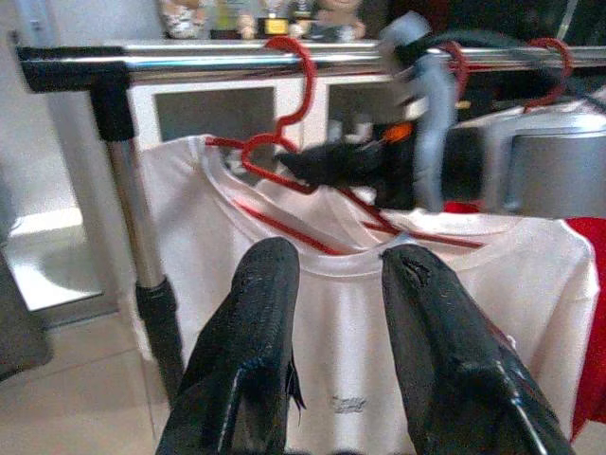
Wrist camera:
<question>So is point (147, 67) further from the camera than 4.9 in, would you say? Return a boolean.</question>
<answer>true</answer>
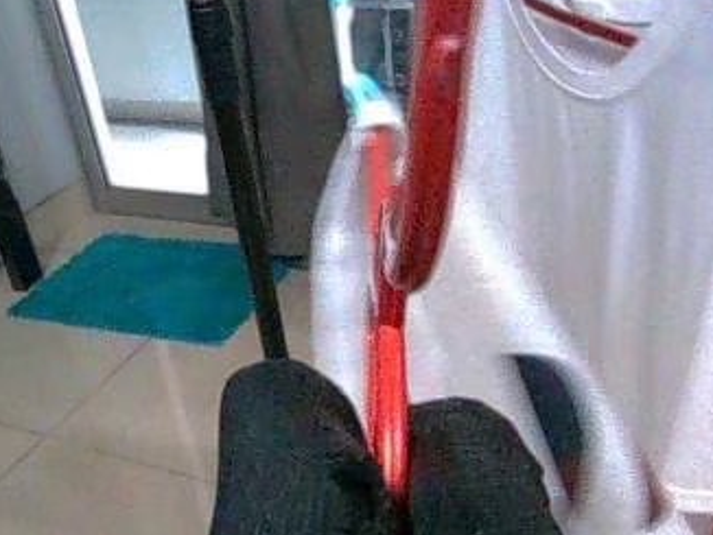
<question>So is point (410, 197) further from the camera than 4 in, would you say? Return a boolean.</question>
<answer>false</answer>
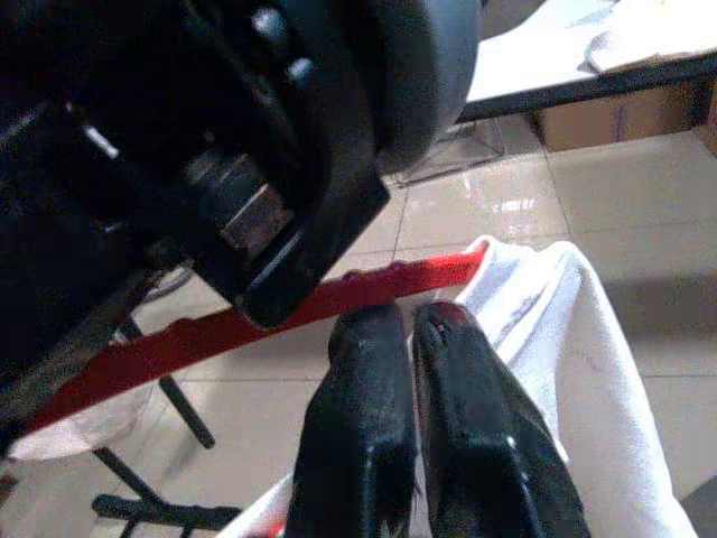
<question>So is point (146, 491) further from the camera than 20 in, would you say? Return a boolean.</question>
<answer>true</answer>
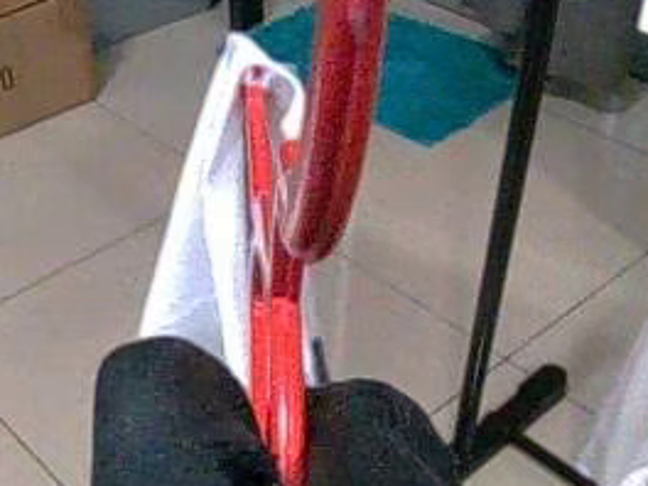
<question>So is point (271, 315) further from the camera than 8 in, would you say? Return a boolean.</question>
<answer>false</answer>
